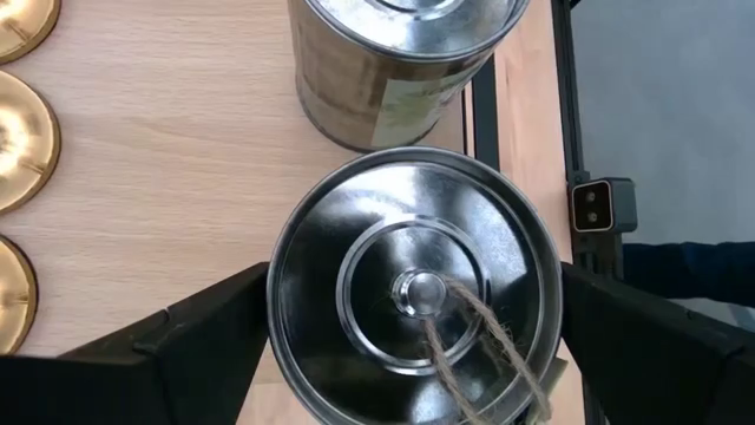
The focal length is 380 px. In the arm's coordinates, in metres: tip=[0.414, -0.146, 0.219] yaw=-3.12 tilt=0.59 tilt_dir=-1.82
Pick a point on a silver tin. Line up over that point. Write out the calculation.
Silver tin: pixel (415, 218)
Spot straight below the gripper: (416, 282)
Offset right in the image ≈ -0.004 m
Offset up in the image ≈ 0.015 m
Image right, in the arm's axes = (cos(yaw), sin(yaw)) = (cos(-3.12), sin(-3.12)) = (-1.000, -0.022)
Image up, in the arm's axes = (-sin(yaw), cos(yaw)) = (0.022, -1.000)
Move = offset right × image right + offset up × image up = -0.004 × (-1.000, -0.022) + 0.015 × (0.022, -1.000) = (0.004, -0.015) m
New position = tip + move = (0.414, -0.146) + (0.004, -0.015) = (0.418, -0.161) m
Distance to move = √(0.004² + (-0.015)²) = 0.016 m
Lined up already (within 0.02 m)? 0.016 < 0.02, so yes
